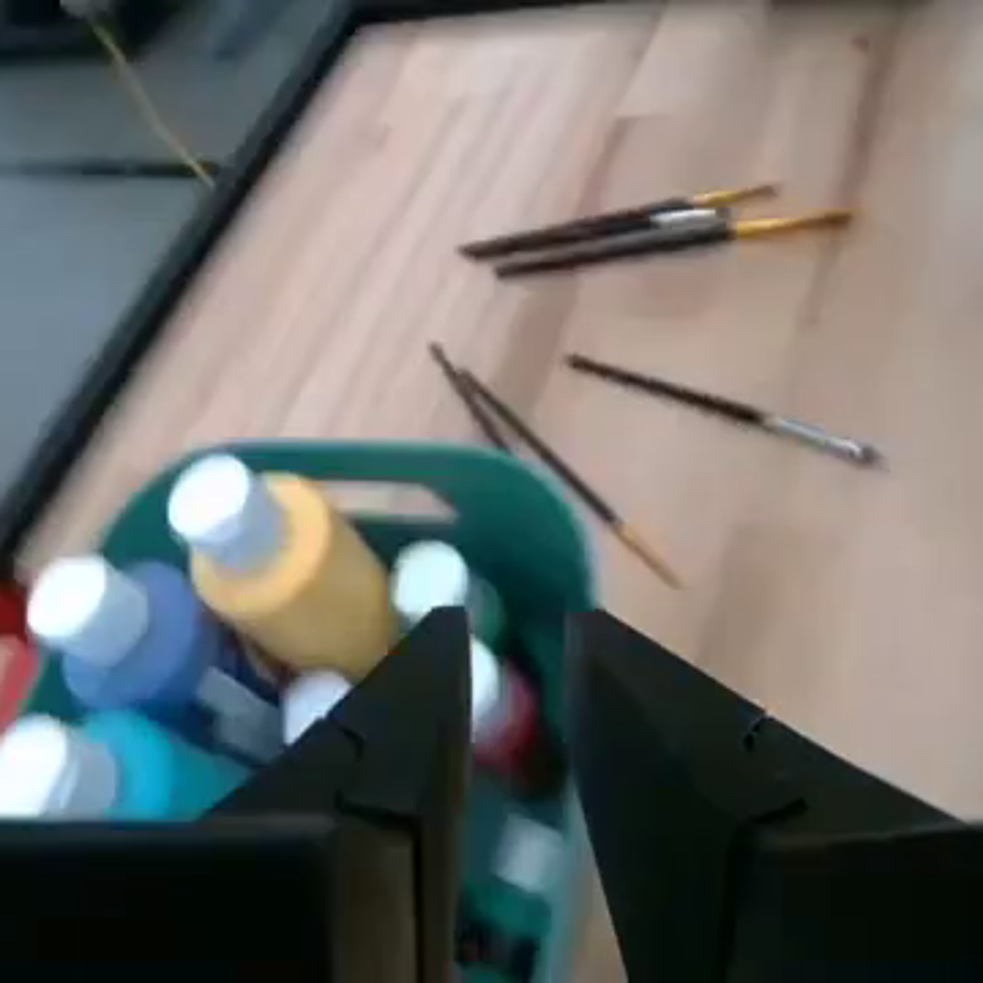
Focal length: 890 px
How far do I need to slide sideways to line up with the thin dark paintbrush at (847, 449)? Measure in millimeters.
Right: 161mm.
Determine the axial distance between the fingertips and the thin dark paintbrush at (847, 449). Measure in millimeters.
259mm.
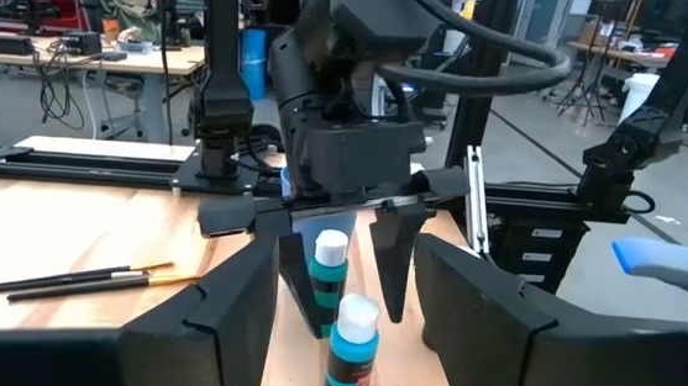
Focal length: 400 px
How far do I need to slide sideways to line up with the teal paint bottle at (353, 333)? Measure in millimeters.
Right: 17mm.
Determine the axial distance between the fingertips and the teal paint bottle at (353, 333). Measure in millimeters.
120mm.
